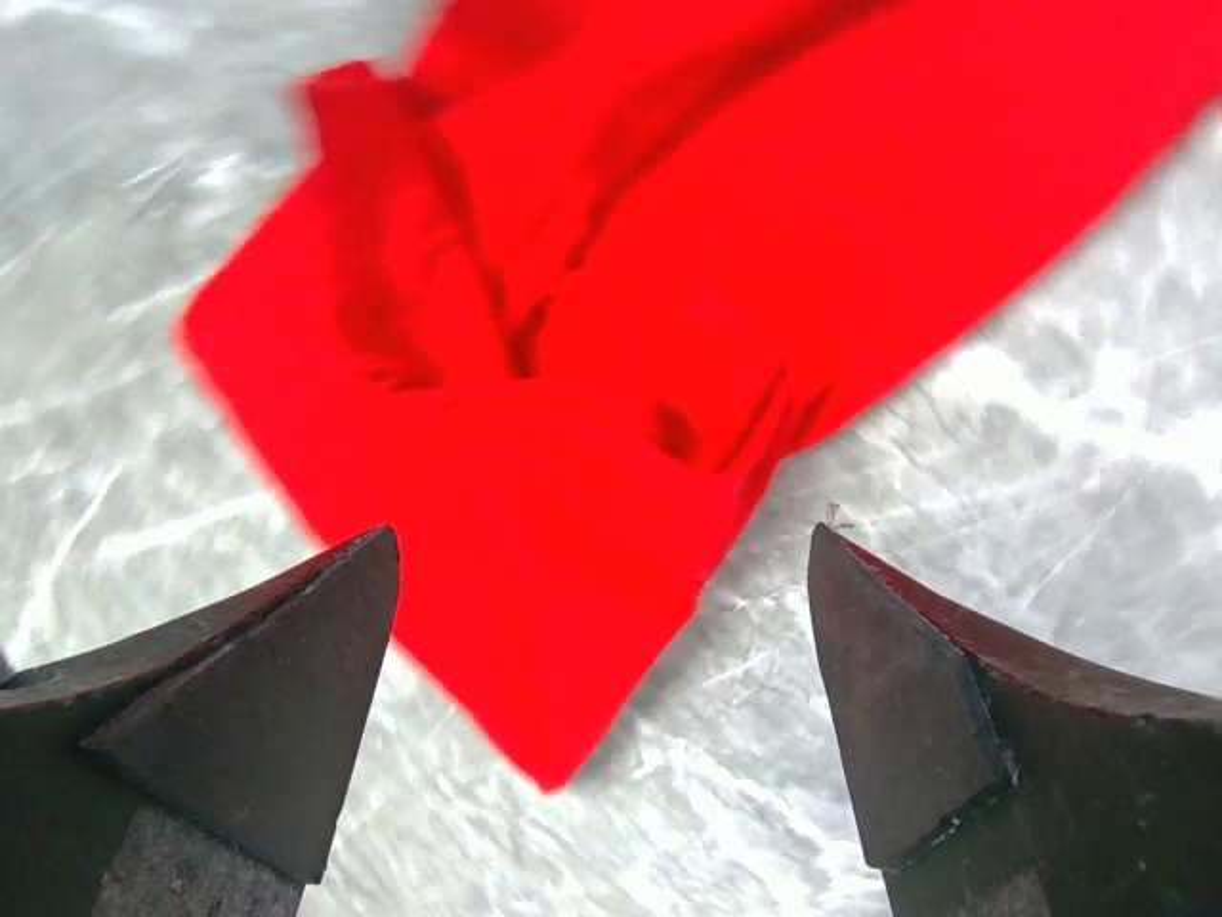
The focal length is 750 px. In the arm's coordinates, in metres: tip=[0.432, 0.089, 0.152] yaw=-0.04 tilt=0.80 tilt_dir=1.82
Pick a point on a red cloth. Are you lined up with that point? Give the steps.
Red cloth: at (592, 266)
Where the gripper would land, going straight down: (697, 477)
Error right in the image ≈ -0.044 m
Error up in the image ≈ 0.071 m
Image right, in the arm's axes = (cos(yaw), sin(yaw)) = (cos(-0.04), sin(-0.04)) = (0.999, -0.040)
Image up, in the arm's axes = (-sin(yaw), cos(yaw)) = (0.040, 0.999)
Move = error right × image right + error up × image up = -0.044 × (0.999, -0.040) + 0.071 × (0.040, 0.999) = (-0.041, 0.073) m
Goal = tip + move = (0.432, 0.089) + (-0.041, 0.073) = (0.391, 0.162) m
Length of the move = √((-0.041)² + 0.073²) = 0.084 m
Lined up (within 0.02 m)? 0.084 ≥ 0.02, so no
